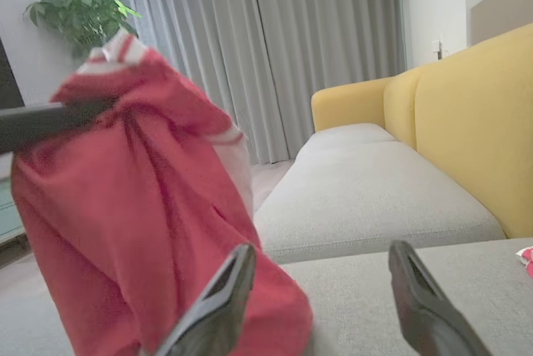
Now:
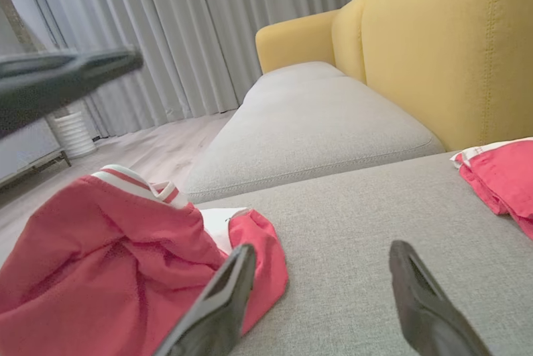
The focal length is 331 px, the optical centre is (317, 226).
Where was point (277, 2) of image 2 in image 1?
[334, 67]
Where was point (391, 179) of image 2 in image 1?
[452, 268]
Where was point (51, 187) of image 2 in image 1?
hidden
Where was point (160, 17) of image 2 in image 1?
[228, 76]
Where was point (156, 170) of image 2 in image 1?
hidden
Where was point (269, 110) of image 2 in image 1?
[323, 172]
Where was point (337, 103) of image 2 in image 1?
[390, 171]
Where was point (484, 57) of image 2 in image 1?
out of view
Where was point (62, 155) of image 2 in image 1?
hidden
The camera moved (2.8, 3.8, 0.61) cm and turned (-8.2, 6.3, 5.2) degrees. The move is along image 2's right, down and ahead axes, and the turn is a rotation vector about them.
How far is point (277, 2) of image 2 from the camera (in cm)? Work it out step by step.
Match in image 1: (334, 67)
Lens distortion: small
Corrected for the turn = (334, 67) rotated by (8.2, -6.3, -5.2) degrees = (279, 4)
Parallax in x = 279 − 277 = 2 px, too small to triangulate
Depth ≈ 308.1 cm
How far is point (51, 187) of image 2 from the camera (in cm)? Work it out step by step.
Match in image 1: hidden, so can't triangulate
Depth ≈ 223.9 cm
